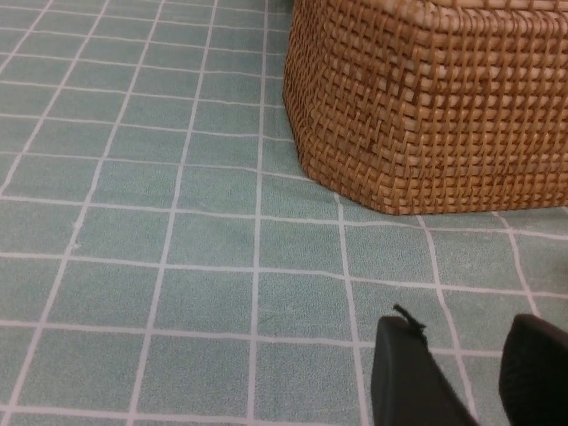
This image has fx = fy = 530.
<question>Where along the depth axis is the spot at [290, 168], counting from the camera? Tell me briefly.</question>
<answer>0.344 metres from the camera.</answer>
<question>Distance of the spot at [81, 294] from the lens? Answer in a sentence.</question>
<answer>It's roughly 0.250 metres from the lens.</answer>
<question>From the camera, how far is the spot at [397, 248]? Tell me briefly.</question>
<answer>Approximately 0.297 metres.</answer>
<question>Give me the depth of the spot at [130, 337]. Answer in a sentence.</question>
<answer>Its depth is about 0.235 metres.</answer>
<question>At what distance from the camera does the spot at [325, 57] appear? Answer in a sentence.</question>
<answer>Its depth is about 0.295 metres.</answer>
<question>Need depth of the spot at [42, 296] from the camera. Answer in a sentence.</question>
<answer>I'd estimate 0.246 metres.</answer>
<question>How far is it from the spot at [130, 337] over to the spot at [397, 248]? Tell me briefly.</question>
<answer>About 0.149 metres apart.</answer>
<question>Give me the range from the camera to the spot at [242, 289]. Tell me briefly.</question>
<answer>0.263 metres from the camera.</answer>
